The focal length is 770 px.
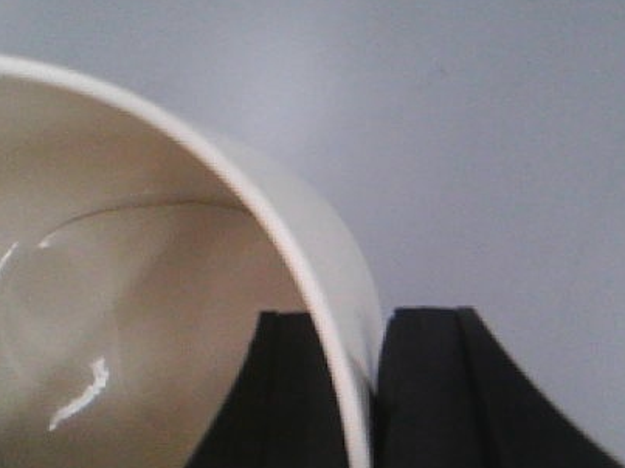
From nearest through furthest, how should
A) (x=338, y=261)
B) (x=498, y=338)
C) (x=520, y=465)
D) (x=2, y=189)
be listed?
(x=520, y=465), (x=338, y=261), (x=2, y=189), (x=498, y=338)

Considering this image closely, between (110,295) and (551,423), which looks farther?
(110,295)

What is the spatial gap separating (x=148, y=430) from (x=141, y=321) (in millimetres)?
24

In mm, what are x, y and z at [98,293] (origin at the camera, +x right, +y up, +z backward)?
(-48, -13, -179)

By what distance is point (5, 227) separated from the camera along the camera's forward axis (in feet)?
0.549

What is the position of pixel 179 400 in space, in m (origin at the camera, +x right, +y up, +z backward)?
(-0.030, -0.038, -0.182)

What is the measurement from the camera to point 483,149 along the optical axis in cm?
119.0

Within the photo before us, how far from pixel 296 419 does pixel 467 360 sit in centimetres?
2.3

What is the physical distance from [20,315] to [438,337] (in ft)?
0.357

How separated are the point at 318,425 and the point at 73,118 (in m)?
0.076

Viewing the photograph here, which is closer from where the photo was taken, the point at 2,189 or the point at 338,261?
the point at 338,261

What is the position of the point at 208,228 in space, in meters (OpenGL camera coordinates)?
(-0.024, 0.001, -0.180)

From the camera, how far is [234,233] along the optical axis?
179 millimetres

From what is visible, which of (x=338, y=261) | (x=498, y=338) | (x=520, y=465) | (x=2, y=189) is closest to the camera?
(x=520, y=465)

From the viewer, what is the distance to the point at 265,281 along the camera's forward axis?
18.0 centimetres

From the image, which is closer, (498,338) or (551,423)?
(551,423)

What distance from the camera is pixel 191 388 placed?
0.599 ft

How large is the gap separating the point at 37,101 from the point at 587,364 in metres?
1.084

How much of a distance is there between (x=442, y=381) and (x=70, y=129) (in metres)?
0.083

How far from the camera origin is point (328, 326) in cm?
9.5

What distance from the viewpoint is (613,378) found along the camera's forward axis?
1.098 m

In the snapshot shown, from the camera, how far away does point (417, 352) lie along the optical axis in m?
0.101

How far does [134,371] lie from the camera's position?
0.596 ft
